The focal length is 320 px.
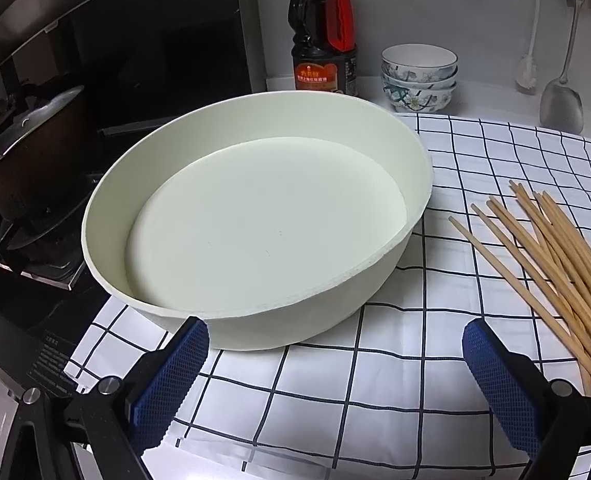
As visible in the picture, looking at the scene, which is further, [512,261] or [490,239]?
[490,239]

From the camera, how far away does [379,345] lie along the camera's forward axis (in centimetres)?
19.8

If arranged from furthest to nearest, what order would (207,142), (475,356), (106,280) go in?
(207,142) → (106,280) → (475,356)

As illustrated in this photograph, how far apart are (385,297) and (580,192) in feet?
1.023

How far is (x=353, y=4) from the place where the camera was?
0.403m

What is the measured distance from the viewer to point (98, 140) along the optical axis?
348mm

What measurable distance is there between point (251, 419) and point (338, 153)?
0.269m

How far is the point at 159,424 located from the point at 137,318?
0.580 feet

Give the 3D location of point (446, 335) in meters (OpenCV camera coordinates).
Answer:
(0.103, 0.068, 0.195)

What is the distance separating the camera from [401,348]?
19.7 cm

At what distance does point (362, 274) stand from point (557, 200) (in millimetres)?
302

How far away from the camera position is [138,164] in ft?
0.975

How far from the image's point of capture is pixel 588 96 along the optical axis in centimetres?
36.4

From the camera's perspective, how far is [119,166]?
0.900 ft

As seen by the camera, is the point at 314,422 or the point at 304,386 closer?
the point at 314,422

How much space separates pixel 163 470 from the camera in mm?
153

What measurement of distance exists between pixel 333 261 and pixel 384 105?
351 mm

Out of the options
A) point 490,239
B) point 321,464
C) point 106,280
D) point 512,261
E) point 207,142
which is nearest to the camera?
point 321,464

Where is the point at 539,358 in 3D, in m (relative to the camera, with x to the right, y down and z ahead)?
(0.172, 0.089, 0.167)

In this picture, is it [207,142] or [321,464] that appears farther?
[207,142]

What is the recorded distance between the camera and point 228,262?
24.2 centimetres

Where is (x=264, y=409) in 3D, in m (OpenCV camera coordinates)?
(-0.022, 0.104, 0.175)

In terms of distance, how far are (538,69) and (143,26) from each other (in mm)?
695
